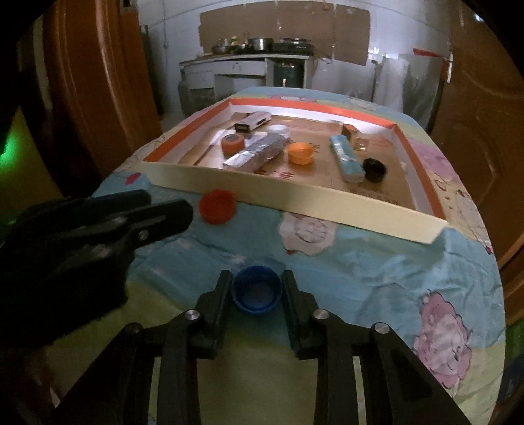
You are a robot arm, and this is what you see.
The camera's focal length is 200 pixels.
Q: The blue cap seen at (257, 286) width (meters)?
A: I'd estimate 0.029 m.
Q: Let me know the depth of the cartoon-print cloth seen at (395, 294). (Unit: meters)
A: Looks like 0.114 m.
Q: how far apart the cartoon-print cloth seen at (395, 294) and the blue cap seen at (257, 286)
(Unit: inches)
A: Around 3.9 in, point to point.
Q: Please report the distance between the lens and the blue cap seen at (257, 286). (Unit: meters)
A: About 0.118 m.
